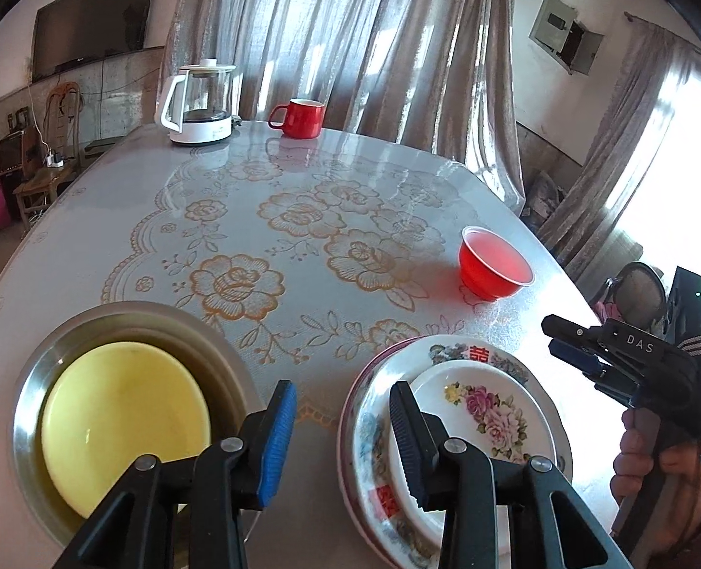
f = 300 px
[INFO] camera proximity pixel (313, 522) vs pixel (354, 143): pixel (313, 522)
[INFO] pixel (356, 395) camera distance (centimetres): 17.8
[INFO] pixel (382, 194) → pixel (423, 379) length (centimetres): 36.7
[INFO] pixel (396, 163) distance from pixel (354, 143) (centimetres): 12.3
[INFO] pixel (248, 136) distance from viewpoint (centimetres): 56.2
